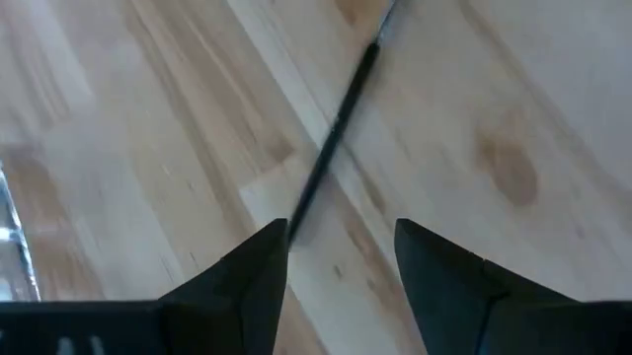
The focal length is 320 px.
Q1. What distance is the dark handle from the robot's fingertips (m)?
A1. 0.073

